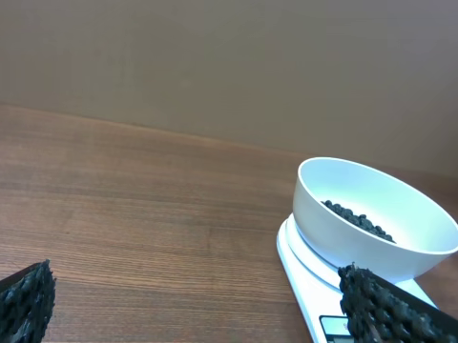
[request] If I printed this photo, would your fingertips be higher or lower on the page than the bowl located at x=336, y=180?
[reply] The fingertips are lower in the photo.
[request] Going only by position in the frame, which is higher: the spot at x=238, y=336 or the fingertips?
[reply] The fingertips are higher in the frame.
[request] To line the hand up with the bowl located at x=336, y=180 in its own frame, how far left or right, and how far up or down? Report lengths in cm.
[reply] To line the gripper up with the bowl located at x=336, y=180 in its own frame, it should move 17.1 centimeters to the right and 11.4 centimeters down.
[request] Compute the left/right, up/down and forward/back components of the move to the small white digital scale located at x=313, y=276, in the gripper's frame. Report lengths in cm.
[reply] It's 11.1 centimeters to the right, 16.3 centimeters down and 16.6 centimeters forward.
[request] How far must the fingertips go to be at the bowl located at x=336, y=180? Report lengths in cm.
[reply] 35.2 centimeters in a straight line.
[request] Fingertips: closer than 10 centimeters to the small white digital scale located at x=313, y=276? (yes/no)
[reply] no
